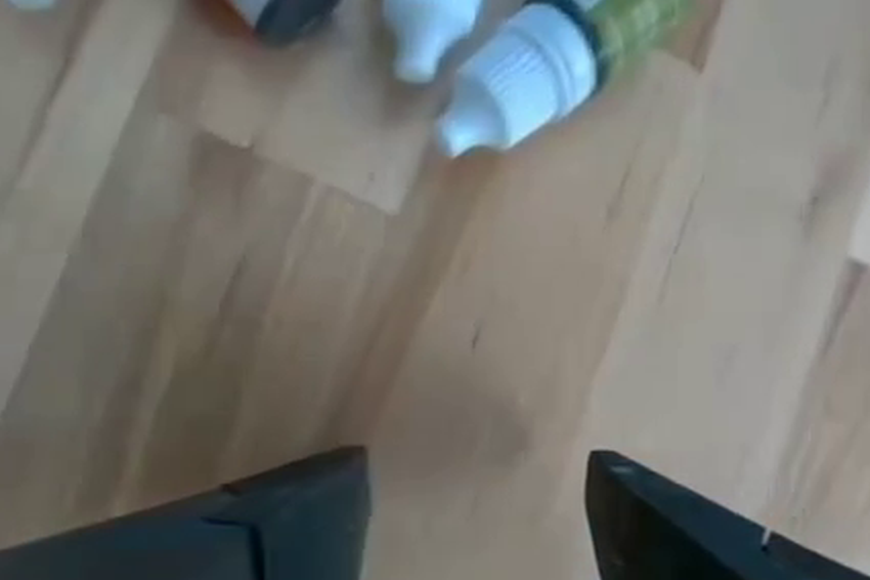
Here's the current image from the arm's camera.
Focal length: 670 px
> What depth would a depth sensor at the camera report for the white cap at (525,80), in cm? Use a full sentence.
The depth of the white cap at (525,80) is 9.9 centimetres.
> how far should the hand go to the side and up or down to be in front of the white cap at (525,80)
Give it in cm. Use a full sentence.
Aligning the claw with the white cap at (525,80) in the gripper's frame takes 0.5 centimetres right and 6.0 centimetres up.
